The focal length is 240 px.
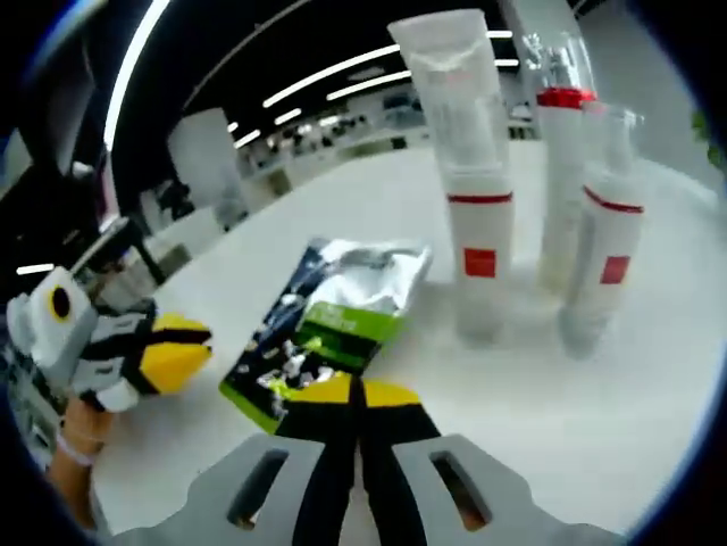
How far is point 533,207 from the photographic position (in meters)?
0.241

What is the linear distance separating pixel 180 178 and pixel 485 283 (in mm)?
4981

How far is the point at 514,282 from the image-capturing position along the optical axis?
0.519ft

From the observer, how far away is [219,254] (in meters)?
0.421

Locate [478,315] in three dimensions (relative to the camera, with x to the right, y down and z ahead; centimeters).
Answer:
(6.3, 2.4, 11.7)

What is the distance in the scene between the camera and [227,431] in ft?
0.379

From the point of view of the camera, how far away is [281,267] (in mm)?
285

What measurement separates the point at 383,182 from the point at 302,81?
489.0 centimetres

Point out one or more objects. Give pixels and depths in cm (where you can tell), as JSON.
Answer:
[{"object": "slim bottle", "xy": [565, 171]}, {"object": "shorter bottle", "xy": [608, 239]}, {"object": "tall white tube", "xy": [473, 171], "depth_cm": 8.4}]

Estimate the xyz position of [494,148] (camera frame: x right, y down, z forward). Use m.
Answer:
(0.053, -0.048, 0.075)

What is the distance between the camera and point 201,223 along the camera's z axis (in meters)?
1.650

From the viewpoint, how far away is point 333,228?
0.345 metres

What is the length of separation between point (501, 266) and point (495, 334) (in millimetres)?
56

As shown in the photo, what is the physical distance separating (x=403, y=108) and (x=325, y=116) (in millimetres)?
1623

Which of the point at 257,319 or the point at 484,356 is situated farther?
the point at 257,319

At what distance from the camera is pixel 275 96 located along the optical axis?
12.209ft

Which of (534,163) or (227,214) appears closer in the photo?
(534,163)

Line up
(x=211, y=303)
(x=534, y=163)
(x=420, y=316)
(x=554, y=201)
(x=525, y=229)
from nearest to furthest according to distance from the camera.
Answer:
(x=554, y=201)
(x=420, y=316)
(x=525, y=229)
(x=211, y=303)
(x=534, y=163)
